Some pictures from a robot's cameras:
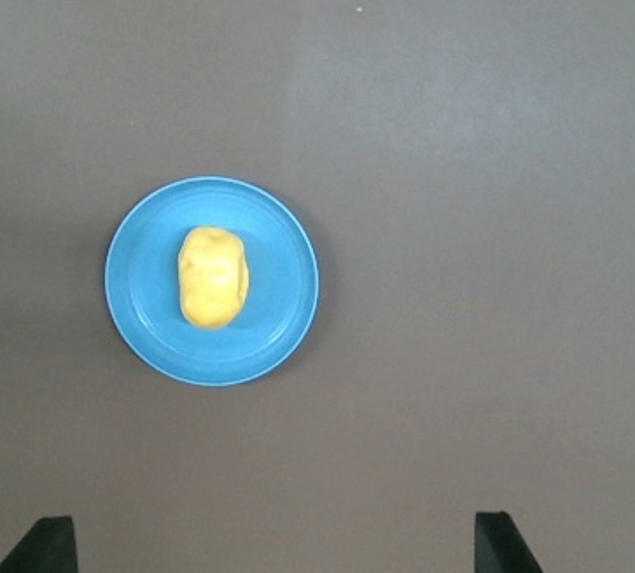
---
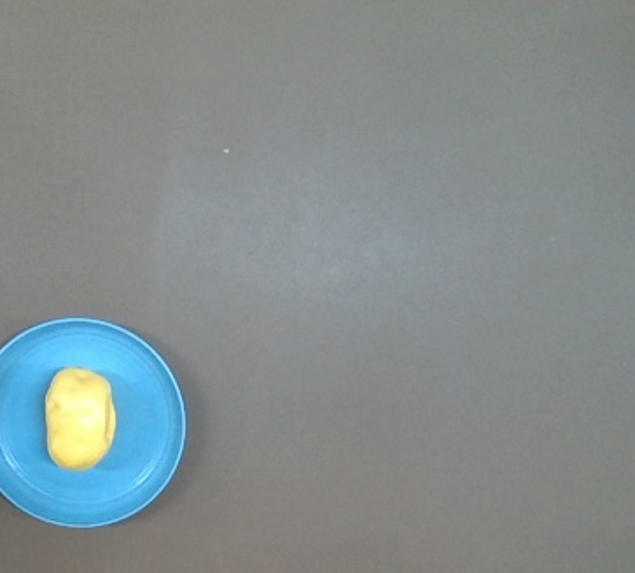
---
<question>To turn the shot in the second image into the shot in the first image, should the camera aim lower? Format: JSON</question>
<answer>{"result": "yes"}</answer>
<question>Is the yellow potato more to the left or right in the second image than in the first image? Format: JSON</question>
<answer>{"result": "left"}</answer>
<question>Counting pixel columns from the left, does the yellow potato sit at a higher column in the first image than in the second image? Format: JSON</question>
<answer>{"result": "yes"}</answer>
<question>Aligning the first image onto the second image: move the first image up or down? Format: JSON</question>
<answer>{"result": "down"}</answer>
